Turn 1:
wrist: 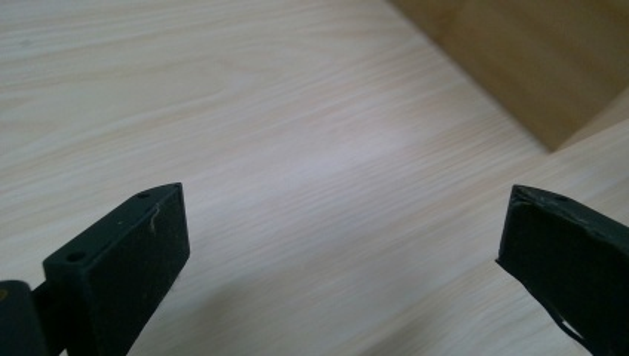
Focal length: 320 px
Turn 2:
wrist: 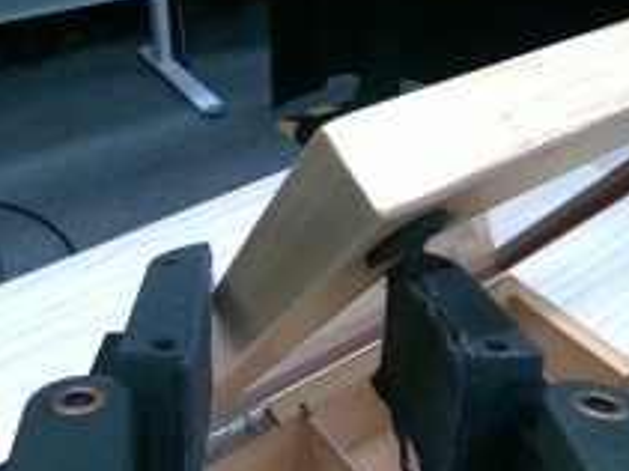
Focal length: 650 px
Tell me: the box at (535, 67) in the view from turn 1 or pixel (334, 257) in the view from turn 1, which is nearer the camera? Pixel (334, 257) in the view from turn 1.
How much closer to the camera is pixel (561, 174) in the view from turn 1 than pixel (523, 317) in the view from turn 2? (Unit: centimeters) 19.7 cm.
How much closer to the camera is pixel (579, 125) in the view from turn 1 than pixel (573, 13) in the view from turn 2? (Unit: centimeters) 113.8 cm.
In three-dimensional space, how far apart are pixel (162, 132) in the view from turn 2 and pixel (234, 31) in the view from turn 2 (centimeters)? 77.7 cm.
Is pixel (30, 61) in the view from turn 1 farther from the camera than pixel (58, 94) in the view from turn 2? No.
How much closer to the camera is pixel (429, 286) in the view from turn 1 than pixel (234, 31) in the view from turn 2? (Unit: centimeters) 234.5 cm.
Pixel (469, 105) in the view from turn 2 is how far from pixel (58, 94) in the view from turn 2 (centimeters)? 214.1 cm.
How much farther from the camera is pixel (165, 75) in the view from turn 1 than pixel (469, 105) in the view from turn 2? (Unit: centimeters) 8.3 cm.
